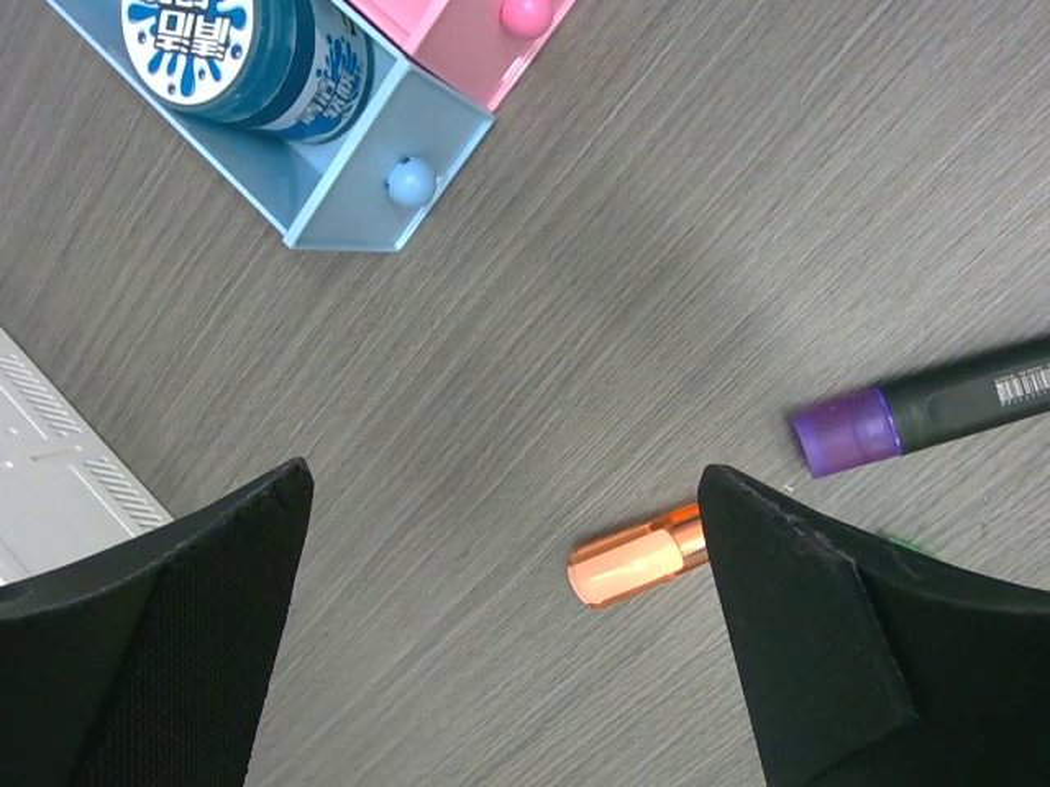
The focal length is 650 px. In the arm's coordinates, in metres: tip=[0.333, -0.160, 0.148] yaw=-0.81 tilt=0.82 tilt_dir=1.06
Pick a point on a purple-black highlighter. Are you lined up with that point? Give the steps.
Purple-black highlighter: at (993, 389)
Going straight down, the gripper lands at: (607, 409)
Gap right in the picture ~ 0.138 m
Gap up in the picture ~ 0.014 m
Picture right, in the arm's axes = (cos(yaw), sin(yaw)) = (cos(-0.81), sin(-0.81)) = (0.689, -0.724)
Picture up, in the arm's axes = (-sin(yaw), cos(yaw)) = (0.724, 0.689)
Move = gap right * picture right + gap up * picture up = 0.138 * (0.689, -0.724) + 0.014 * (0.724, 0.689) = (0.105, -0.090) m
Goal = tip + move = (0.333, -0.160) + (0.105, -0.090) = (0.438, -0.250) m
Distance to move = sqrt(0.105**2 + (-0.090)**2) = 0.138 m
Lined up (within 0.02 m)? 0.138 >= 0.02, so no
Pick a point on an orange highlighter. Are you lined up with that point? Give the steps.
Orange highlighter: at (650, 553)
Going straight down, the gripper lands at: (607, 409)
Gap right in the picture ~ 0.020 m
Gap up in the picture ~ -0.057 m
Picture right, in the arm's axes = (cos(yaw), sin(yaw)) = (cos(-0.81), sin(-0.81)) = (0.689, -0.724)
Picture up, in the arm's axes = (-sin(yaw), cos(yaw)) = (0.724, 0.689)
Move = gap right * picture right + gap up * picture up = 0.020 * (0.689, -0.724) + (-0.057) * (0.724, 0.689) = (-0.027, -0.054) m
Goal = tip + move = (0.333, -0.160) + (-0.027, -0.054) = (0.306, -0.214) m
Distance to move = sqrt((-0.027)**2 + (-0.054)**2) = 0.060 m
Lined up (within 0.02 m)? 0.060 >= 0.02, so no
